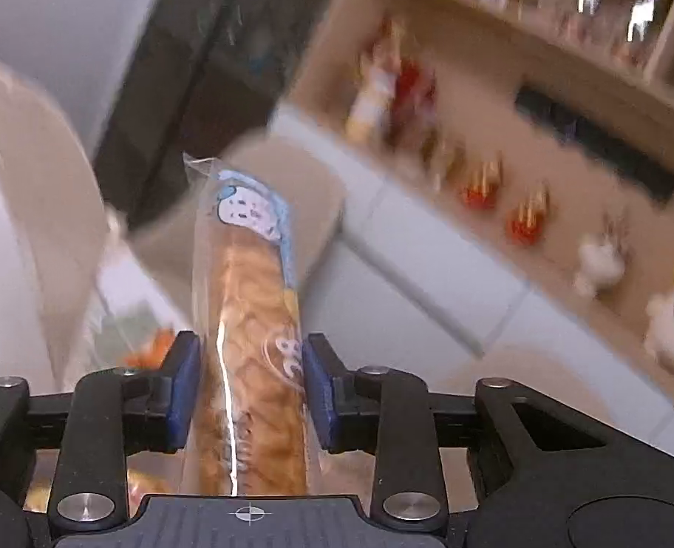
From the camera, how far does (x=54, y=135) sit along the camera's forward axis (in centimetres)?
60.6

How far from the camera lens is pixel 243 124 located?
1.579m

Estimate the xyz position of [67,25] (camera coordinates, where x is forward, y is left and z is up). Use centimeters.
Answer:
(166.9, 94.9, 88.5)

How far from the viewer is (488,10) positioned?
113.6cm

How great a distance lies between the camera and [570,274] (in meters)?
1.279

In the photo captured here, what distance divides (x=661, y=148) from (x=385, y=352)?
828 millimetres

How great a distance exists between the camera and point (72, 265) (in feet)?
2.089

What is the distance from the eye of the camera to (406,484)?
0.071 m

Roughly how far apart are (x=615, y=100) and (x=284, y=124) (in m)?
0.880

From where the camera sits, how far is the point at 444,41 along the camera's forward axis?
1.444 meters

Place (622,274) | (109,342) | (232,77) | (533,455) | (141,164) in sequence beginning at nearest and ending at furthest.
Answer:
(533,455), (109,342), (622,274), (232,77), (141,164)

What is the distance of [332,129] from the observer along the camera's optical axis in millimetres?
1394

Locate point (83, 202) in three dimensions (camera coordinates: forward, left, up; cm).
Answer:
(68.2, 33.7, 9.2)

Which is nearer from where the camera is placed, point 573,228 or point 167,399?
point 167,399

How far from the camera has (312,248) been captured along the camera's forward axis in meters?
1.315

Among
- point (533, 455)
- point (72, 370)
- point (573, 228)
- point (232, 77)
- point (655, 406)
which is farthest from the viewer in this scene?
point (232, 77)

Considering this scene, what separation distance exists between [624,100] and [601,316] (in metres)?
0.500

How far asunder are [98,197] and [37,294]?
31.1 centimetres

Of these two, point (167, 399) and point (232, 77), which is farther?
point (232, 77)

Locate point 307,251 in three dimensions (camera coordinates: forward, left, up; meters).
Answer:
(1.317, 0.069, 0.053)

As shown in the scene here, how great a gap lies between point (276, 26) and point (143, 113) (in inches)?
26.41

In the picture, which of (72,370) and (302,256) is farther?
(302,256)

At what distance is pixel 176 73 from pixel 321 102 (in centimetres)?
59.3
